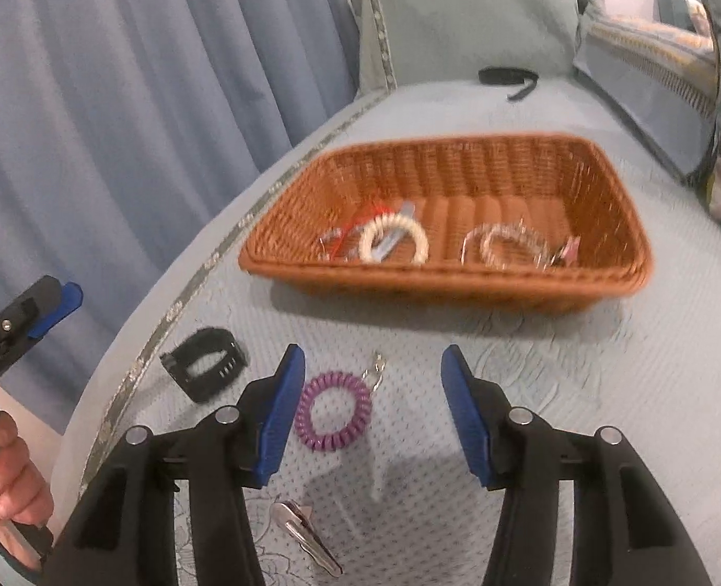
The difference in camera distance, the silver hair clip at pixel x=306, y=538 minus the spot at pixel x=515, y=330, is -2.2 inches.
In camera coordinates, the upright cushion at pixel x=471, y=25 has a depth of 27.9 inches.
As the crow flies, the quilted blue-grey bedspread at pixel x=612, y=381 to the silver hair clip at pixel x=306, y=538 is 8.0 inches.
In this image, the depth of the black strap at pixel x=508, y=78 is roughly 27.5 inches.
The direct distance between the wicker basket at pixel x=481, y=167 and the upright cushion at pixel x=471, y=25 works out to 34.2 inches.
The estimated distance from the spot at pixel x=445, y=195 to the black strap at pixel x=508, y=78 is 28.6 inches.
